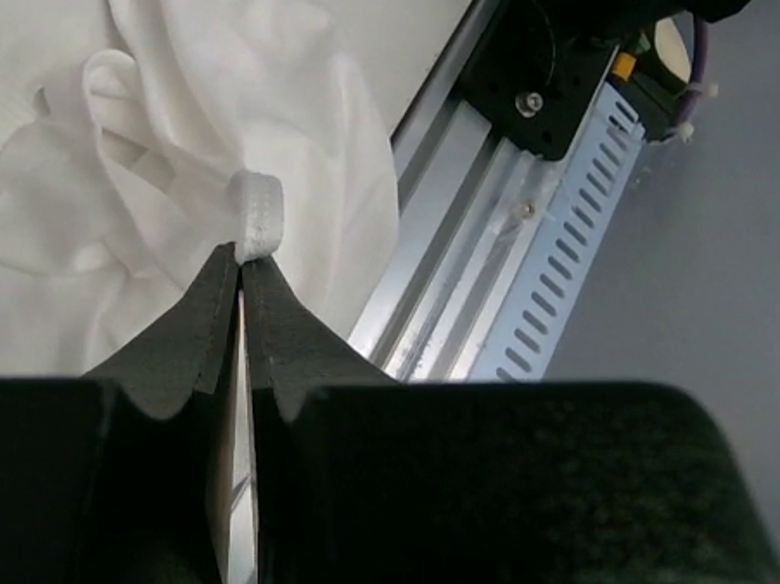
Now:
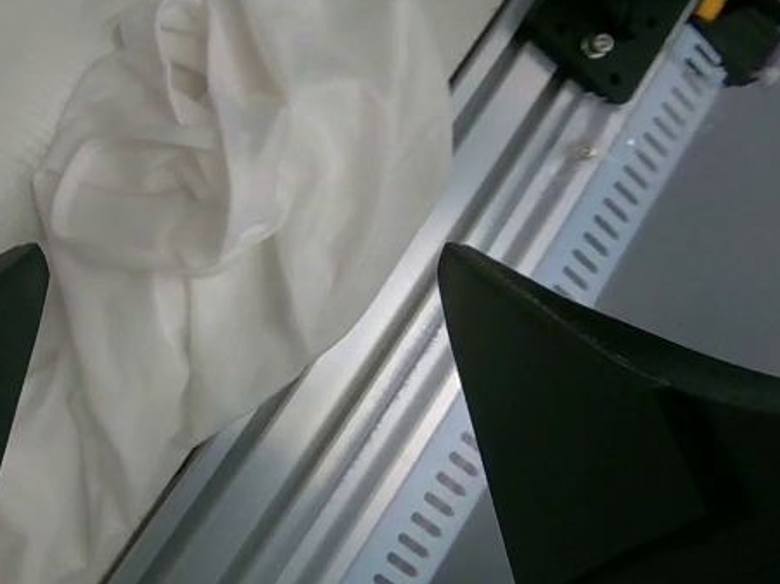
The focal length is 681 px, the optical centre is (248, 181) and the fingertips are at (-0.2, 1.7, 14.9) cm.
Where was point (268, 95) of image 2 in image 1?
[209, 158]
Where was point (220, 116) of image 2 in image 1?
[157, 182]
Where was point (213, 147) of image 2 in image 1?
[150, 217]
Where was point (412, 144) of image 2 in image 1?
[360, 204]
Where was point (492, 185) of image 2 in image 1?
[439, 247]
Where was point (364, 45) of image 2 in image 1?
[306, 104]
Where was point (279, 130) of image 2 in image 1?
[222, 194]
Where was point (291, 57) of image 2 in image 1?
[232, 117]
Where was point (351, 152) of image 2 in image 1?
[300, 214]
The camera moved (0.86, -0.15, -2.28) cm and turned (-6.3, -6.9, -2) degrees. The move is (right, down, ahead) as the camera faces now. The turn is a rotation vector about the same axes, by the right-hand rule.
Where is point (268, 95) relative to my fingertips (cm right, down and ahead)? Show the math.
Same point in image 1: (209, 158)
Lens distortion: small
Without the rotation = (209, 158) rotated by (6.3, 6.9, 2) degrees = (293, 82)
Disparity in x = 293 - 268 = 25 px
Pixels from centre = 293 - 248 = 45 px
Depth = (focal length * move right - pixels from centre * move ahead) / disparity = (681 * 0.86 - 45 * (-2.28)) / 25 = (585.66 - (-102.6)) / 25 = 688.26 / 25 = 27.5 cm
Right of the camera = (x - centre x) * depth / focal length = (268 - 248) * 27.5 / 681 = 0.8 cm
Down from the camera = (y - centre y) * depth / focal length = (95 - 181) * 27.5 / 681 = -3.5 cm
From the fingertips = (right, down, depth) - fingertips = (0.8, -3.5, 27.5) - (-0.2, 1.7, 14.9) = (1.0, -5.2, 12.6) cm
Would closing now pinch that exact spot? no
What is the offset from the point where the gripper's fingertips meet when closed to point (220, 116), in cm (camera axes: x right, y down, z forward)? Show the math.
Same point in image 1: (157, 182)
Lens distortion: small
Without the rotation = (157, 182) rotated by (6.3, 6.9, 2) degrees = (241, 105)
Disparity in x = 241 - 220 = 21 px
Pixels from centre = 241 - 248 = -7 px
Depth = (focal length * move right - pixels from centre * move ahead) / disparity = (681 * 0.86 - (-7) * (-2.28)) / 21 = (585.66 - 15.96) / 21 = 569.7 / 21 = 27.1 cm
Right of the camera = (x - centre x) * depth / focal length = (220 - 248) * 27.1 / 681 = -1.1 cm
Down from the camera = (y - centre y) * depth / focal length = (116 - 181) * 27.1 / 681 = -2.6 cm
From the fingertips = (right, down, depth) - fingertips = (-1.1, -2.6, 27.1) - (-0.2, 1.7, 14.9) = (-0.9, -4.3, 12.2) cm
Would closing now pinch that exact spot? no
